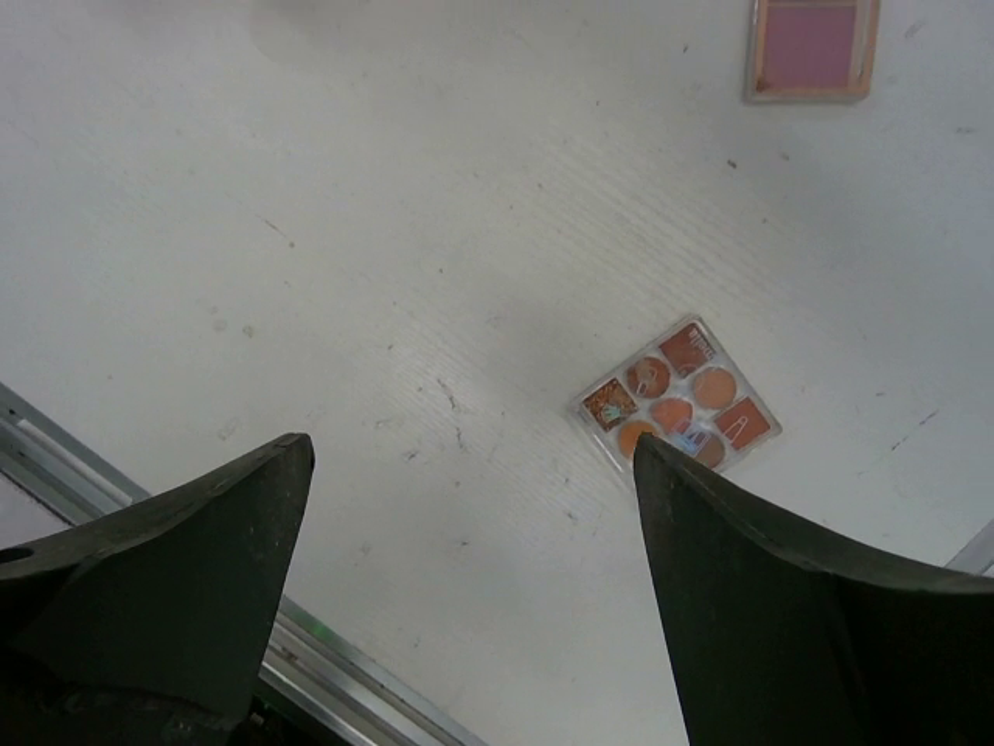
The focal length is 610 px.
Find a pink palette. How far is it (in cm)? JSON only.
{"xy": [813, 45], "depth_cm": 24.2}
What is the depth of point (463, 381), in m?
0.289
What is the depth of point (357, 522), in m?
0.308
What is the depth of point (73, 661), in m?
0.067
